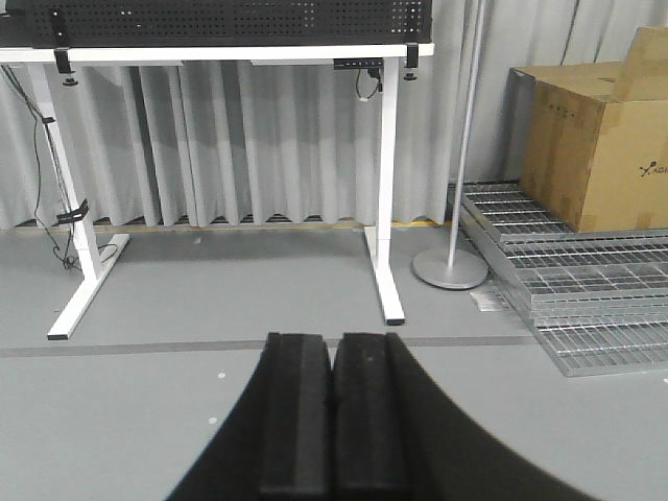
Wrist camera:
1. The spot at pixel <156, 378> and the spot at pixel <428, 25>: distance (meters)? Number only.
1.20
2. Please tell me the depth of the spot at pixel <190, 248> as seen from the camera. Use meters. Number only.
2.13
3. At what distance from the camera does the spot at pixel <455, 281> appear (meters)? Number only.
1.86
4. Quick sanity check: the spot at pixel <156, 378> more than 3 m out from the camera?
No.
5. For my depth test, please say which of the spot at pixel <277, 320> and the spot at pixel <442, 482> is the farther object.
spot at pixel <277, 320>
